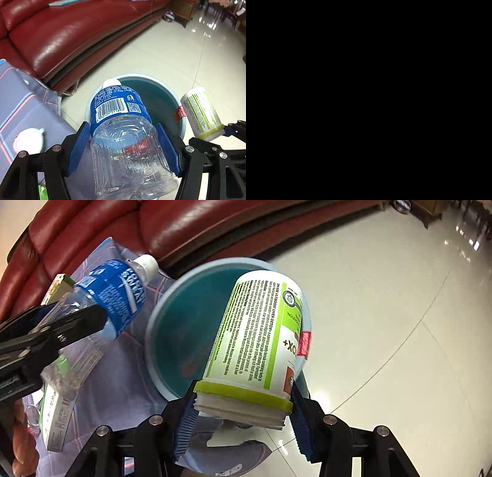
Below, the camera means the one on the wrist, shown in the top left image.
<question>Estimate the camera's range to the blue label @ 117,102.</question>
<answer>roughly 11.7 cm</answer>
<question>distance from camera to the round light-blue waste bin @ 169,95?</question>
<answer>roughly 31.2 cm</answer>
<question>Tell me the depth offset from pixel 28,93 to pixel 211,48.</question>
<answer>roughly 103.2 cm</answer>
<question>How far off is pixel 63,63 from whoever took this picture?</question>
<answer>roughly 46.7 cm</answer>
<question>i need the depth for pixel 72,20</question>
<answer>roughly 48.0 cm</answer>
<question>How much distance separates the camera from pixel 191,74?</question>
<answer>roughly 94.7 cm</answer>
<question>What's the distance to pixel 92,61 from the camera position?</question>
<answer>roughly 68.3 cm</answer>
<question>Let me know the depth of pixel 133,5.</question>
<answer>roughly 68.1 cm</answer>
